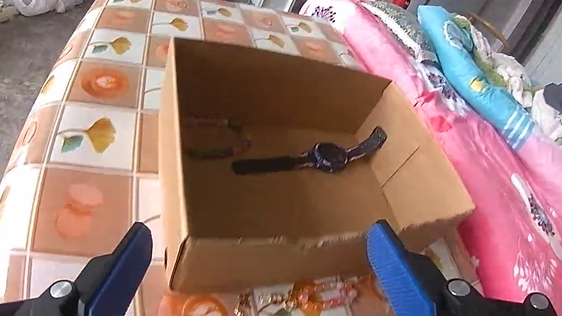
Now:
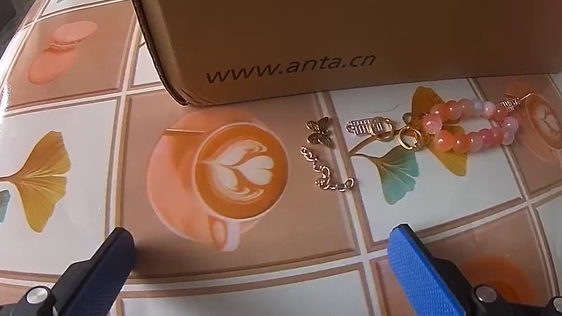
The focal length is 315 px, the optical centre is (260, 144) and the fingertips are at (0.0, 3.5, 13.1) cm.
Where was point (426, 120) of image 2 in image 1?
[300, 294]
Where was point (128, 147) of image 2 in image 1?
[144, 301]
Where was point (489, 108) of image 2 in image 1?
[339, 285]
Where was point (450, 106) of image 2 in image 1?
[315, 286]
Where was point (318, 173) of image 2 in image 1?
out of view
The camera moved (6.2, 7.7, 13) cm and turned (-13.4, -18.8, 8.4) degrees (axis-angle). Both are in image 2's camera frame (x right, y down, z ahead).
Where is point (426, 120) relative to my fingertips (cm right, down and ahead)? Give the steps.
Match in image 1: (300, 294)
Lens distortion: too large to triangulate
Depth by eye ≈ 13.6 cm
Right of the camera ≈ 7.9 cm
Down from the camera ≈ -1.1 cm
From the fingertips = (right, down, depth) − fingertips = (7.9, -1.1, 13.6) − (0.0, 3.5, 13.1) = (7.9, -4.6, 0.5) cm
Is that point where the fingertips would close? no
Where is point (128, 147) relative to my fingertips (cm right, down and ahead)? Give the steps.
Match in image 1: (144, 301)
Lens distortion: too large to triangulate
Depth by eye ≈ 13.6 cm
Right of the camera ≈ -6.1 cm
Down from the camera ≈ 0.2 cm
From the fingertips = (right, down, depth) − fingertips = (-6.1, 0.2, 13.6) − (0.0, 3.5, 13.1) = (-6.1, -3.3, 0.5) cm
Is that point where the fingertips would close? no
